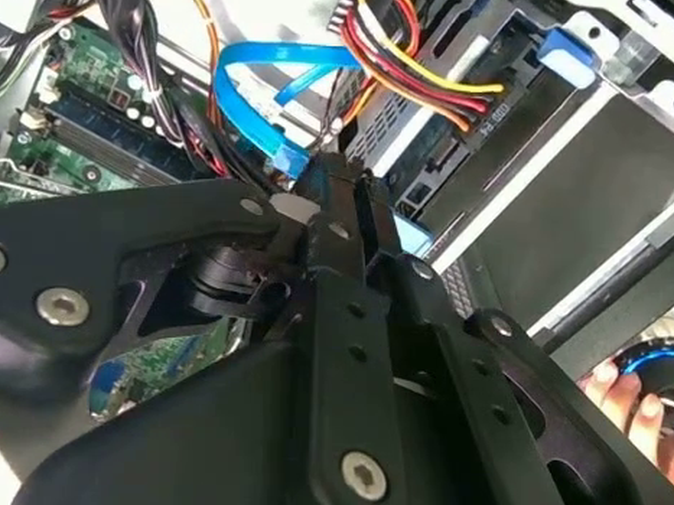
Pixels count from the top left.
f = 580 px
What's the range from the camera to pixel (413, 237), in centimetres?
About 19.9 centimetres from the camera.
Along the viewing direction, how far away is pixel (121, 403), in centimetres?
Roughly 42.4 centimetres.
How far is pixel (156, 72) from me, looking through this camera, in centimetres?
I'd estimate 24.0 centimetres.
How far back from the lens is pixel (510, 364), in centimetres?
Looks like 11.3 centimetres.
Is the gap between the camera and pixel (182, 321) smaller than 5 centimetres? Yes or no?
no
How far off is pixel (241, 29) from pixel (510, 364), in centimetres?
I'd say 25.6 centimetres.
